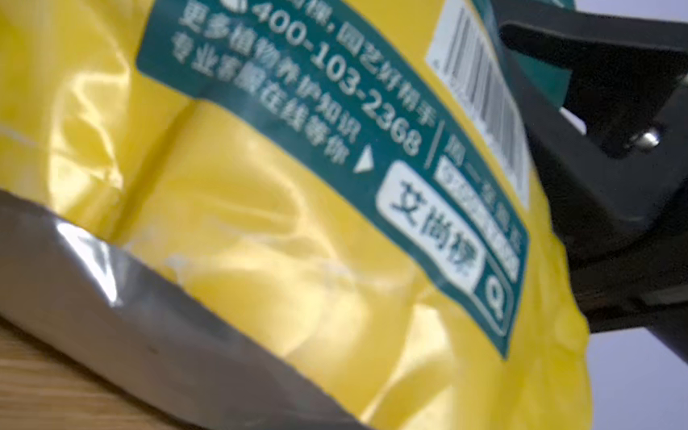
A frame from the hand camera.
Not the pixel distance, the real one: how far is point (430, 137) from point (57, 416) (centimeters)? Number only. 8.6
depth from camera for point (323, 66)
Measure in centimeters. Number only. 8.3
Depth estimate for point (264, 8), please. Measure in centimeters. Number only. 8.1
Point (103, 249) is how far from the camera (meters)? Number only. 0.071
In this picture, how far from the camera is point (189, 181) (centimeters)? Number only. 7.2
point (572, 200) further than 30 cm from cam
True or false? false
